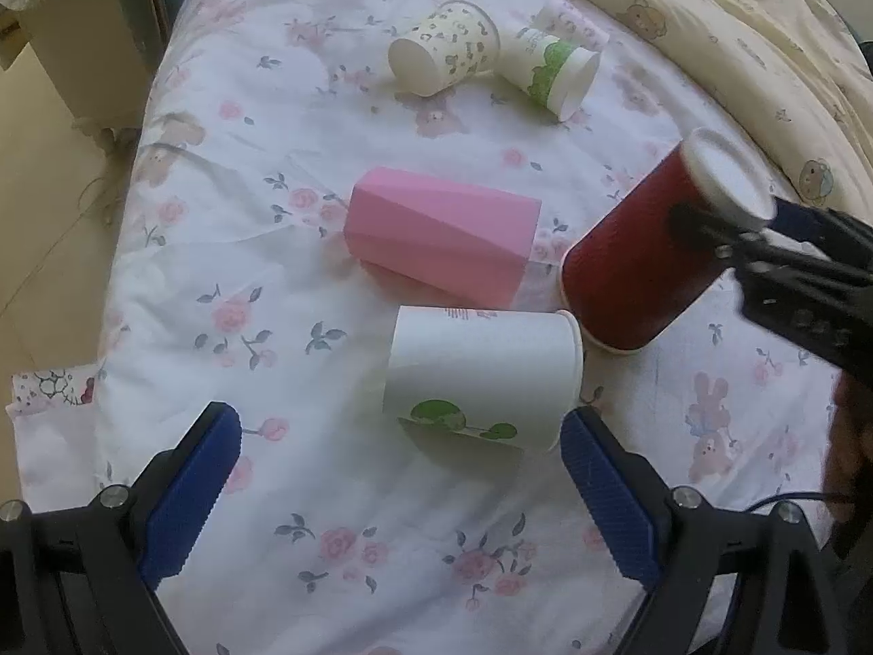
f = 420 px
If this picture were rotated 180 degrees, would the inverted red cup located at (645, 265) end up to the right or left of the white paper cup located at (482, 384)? left
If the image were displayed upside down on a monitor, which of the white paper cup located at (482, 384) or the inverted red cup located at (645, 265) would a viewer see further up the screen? the white paper cup
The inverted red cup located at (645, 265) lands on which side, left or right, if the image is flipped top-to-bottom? right
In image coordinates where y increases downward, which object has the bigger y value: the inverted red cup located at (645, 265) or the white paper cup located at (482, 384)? the white paper cup
